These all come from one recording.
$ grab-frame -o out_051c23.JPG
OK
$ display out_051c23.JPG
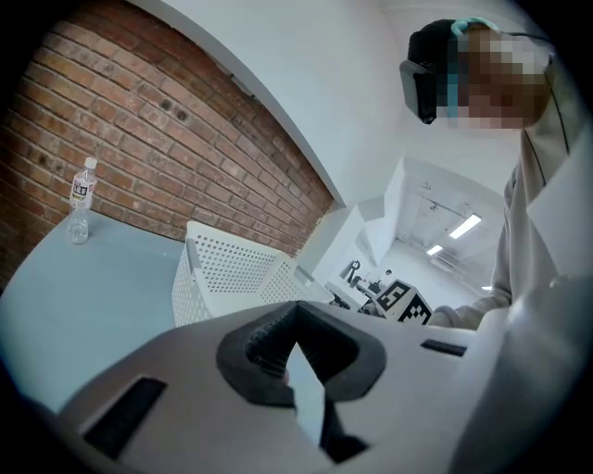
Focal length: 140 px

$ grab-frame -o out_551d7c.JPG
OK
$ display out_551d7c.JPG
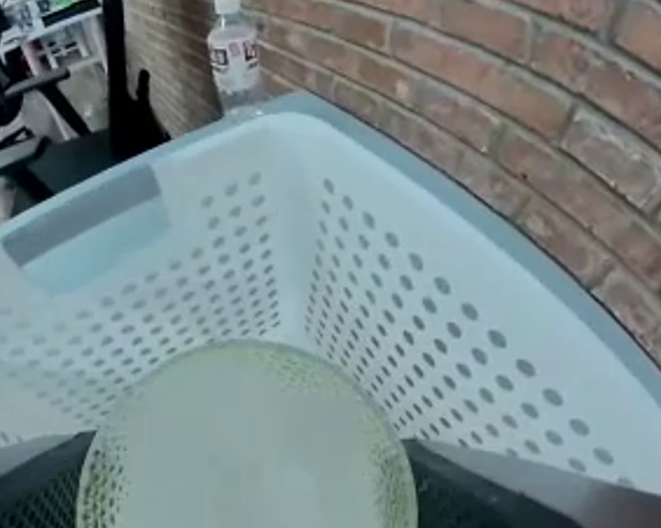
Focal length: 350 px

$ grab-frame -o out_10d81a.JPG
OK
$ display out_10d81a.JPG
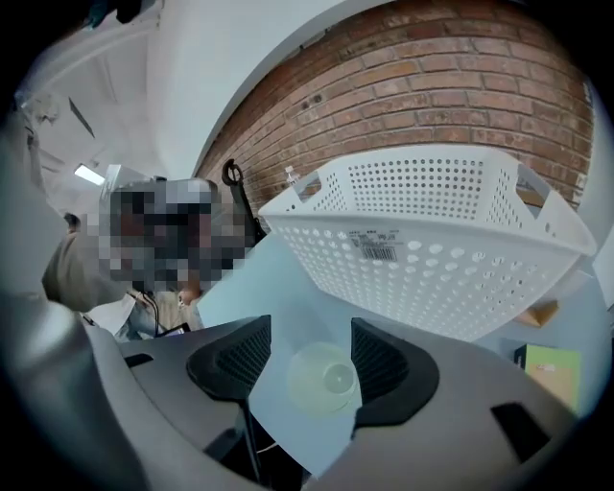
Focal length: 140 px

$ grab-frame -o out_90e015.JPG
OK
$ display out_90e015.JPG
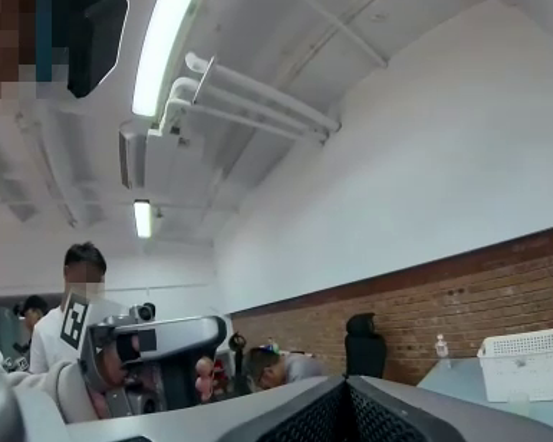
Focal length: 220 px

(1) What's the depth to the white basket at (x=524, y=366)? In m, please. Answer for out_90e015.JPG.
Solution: 0.310 metres
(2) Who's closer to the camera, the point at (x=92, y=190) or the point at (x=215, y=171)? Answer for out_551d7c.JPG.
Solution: the point at (x=92, y=190)
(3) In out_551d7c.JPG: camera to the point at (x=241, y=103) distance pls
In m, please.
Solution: 0.472 metres
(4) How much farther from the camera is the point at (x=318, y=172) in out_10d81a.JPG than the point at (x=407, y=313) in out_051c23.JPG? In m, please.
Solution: 0.144 metres
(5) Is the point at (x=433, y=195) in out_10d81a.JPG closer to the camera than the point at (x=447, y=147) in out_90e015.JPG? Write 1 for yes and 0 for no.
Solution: 1
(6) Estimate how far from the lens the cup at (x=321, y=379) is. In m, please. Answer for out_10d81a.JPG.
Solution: 0.191 metres
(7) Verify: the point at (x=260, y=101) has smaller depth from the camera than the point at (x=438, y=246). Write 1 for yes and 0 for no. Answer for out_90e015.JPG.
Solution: 0
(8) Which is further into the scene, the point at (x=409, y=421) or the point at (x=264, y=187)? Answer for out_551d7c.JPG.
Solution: the point at (x=409, y=421)
